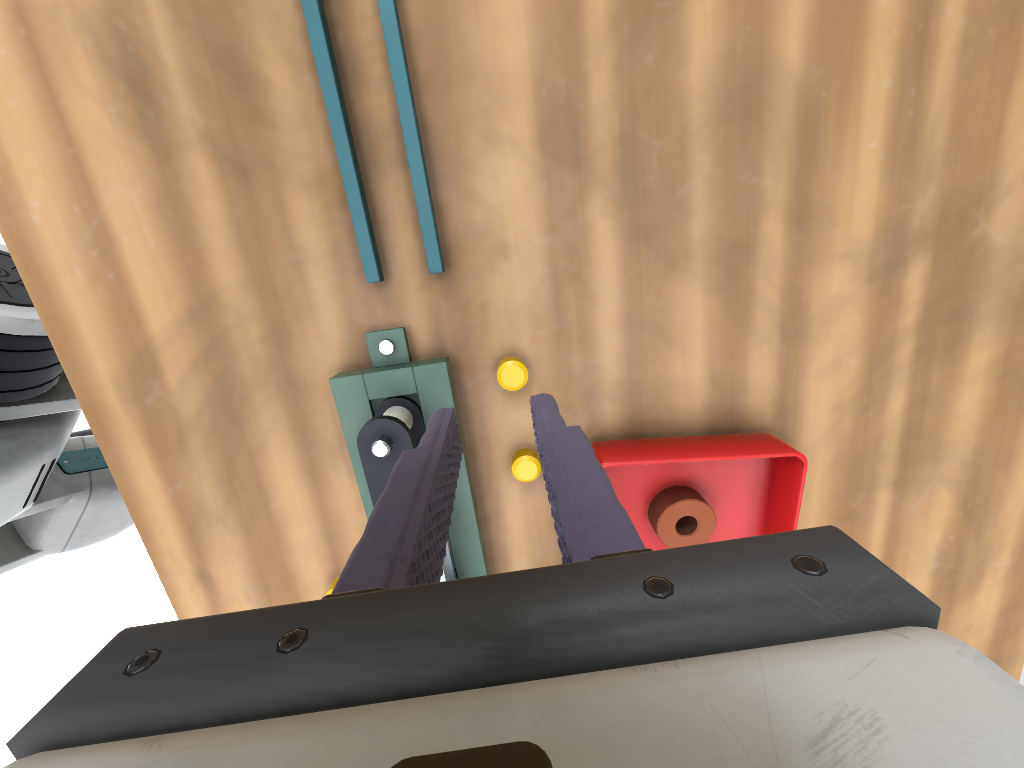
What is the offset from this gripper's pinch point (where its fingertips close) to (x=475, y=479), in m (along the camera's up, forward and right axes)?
(-0.045, 0.080, -0.017)

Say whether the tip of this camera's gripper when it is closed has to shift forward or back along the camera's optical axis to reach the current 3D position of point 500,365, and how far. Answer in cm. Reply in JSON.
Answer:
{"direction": "forward", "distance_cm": 4.8}

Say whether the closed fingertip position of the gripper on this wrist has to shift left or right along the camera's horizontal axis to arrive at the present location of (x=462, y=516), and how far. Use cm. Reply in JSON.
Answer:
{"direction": "left", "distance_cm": 2.4}

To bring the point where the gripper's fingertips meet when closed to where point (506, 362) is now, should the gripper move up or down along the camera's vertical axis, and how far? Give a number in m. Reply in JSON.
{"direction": "up", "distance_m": 0.032}

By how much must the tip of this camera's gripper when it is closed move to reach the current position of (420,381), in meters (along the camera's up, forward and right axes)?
(0.021, 0.042, -0.046)

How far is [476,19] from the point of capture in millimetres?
214

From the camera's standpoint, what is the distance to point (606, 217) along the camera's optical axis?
0.24m

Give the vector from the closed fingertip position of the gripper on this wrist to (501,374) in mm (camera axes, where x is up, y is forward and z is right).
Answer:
(25, 46, 2)

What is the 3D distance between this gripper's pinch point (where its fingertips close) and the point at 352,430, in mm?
103

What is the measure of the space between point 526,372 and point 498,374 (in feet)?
0.06

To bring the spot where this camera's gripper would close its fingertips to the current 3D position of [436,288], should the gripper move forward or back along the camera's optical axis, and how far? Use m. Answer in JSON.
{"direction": "forward", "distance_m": 0.043}

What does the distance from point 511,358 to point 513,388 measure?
0.02 meters

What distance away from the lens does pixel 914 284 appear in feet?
0.85

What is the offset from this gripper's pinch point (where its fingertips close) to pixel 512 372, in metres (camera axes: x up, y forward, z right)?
(0.026, 0.046, 0.008)

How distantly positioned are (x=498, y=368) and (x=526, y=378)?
0.71 inches

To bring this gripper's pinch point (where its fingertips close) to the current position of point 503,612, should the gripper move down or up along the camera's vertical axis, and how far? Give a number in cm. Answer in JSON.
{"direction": "down", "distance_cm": 1.6}

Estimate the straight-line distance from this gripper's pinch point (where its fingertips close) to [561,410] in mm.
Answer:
79

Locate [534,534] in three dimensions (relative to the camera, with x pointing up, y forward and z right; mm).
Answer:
(-107, 301, 16)

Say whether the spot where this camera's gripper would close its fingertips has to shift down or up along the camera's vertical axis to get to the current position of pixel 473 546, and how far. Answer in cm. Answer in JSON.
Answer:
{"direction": "down", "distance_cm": 8.9}

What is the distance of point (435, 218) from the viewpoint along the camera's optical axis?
0.782 ft
